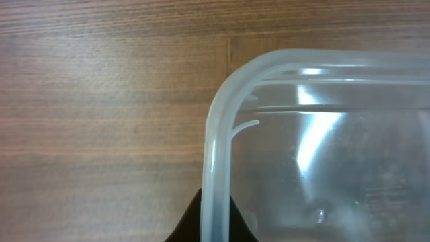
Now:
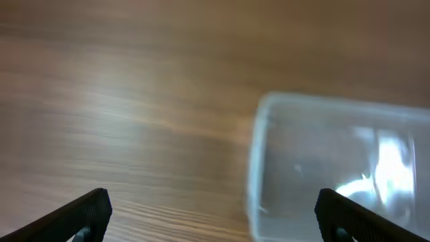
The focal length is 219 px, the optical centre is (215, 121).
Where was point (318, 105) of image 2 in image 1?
[356, 60]
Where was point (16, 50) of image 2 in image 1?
out of view
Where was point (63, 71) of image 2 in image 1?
out of view
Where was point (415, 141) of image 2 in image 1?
out of view
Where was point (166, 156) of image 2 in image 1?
[79, 207]
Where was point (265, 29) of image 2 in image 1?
out of view
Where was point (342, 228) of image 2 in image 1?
on the gripper
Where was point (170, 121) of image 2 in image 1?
[66, 146]
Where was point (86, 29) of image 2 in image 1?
out of view
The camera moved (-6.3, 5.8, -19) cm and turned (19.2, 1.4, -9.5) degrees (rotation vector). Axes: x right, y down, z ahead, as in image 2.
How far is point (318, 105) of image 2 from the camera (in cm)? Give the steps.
In image 1: (356, 60)
Lens distortion: small
With the camera's turn undone = (356, 60) rotated by (-19.2, -1.4, 9.5) degrees = (348, 158)
Parallax in y = 158 - 105 = 53 px
Pixels from centre = 158 - 121 = 37 px
Depth = (focal length · move down - pixels from centre · move ahead) / parallax = (219 · 5.8 - 37 · (-19)) / 53 = (1270.2 - (-703)) / 53 = 1973.2 / 53 = 37.2 cm
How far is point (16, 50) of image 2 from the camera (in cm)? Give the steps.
In image 1: out of view, so can't triangulate
Depth by eye ≈ 35.4 cm
